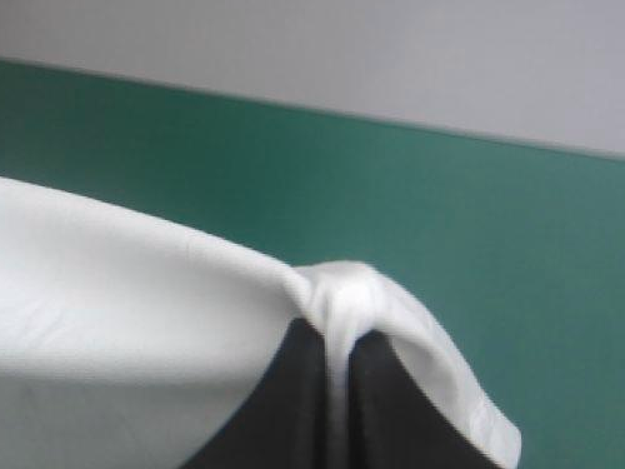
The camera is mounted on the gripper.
Estimate depth: pixel column 340, row 350. No need to be exact. Don't use digits.
One hundred six millimetres.
Would you say pixel column 264, row 442 is behind pixel column 620, row 452, depth-wise, from the camera's view? (yes/no)
No.
Is the gap between the camera and pixel column 596, row 220 smaller than 200 millimetres? (yes/no)
No.
how about pixel column 610, row 420, is it farther than 700 millimetres from the camera
(yes/no)
No.
Need depth of pixel column 299, row 415 from the camera. No need to be exact. Don't use digits.
Eighty-five millimetres.
So how far away from us is pixel column 91, row 89 in this picture? No need to be exact. Don't use digits.
Six hundred twenty-eight millimetres.
